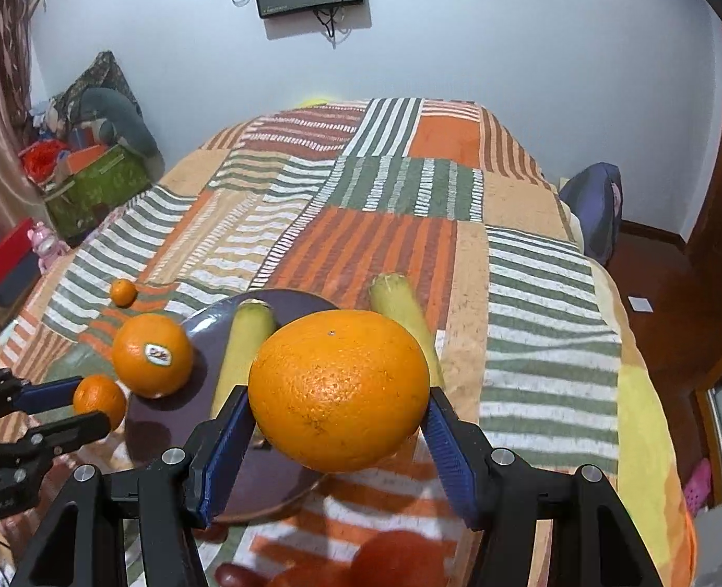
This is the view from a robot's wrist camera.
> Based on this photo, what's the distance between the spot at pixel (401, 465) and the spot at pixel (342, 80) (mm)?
Around 1343 millimeters.
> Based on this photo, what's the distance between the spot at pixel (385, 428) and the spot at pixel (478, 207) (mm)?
Around 373 millimeters.
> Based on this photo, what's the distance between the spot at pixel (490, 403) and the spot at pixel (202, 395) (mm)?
Around 213 millimeters.
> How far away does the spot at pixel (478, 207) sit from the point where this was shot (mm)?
The depth is 395 millimeters.
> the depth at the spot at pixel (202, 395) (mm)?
The spot at pixel (202, 395) sits about 218 millimeters away.
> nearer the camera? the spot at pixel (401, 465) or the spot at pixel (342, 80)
It looks like the spot at pixel (401, 465) is nearer.
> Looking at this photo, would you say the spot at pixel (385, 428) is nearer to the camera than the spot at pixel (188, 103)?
yes
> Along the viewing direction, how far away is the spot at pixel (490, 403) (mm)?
Estimated at 202 millimeters.
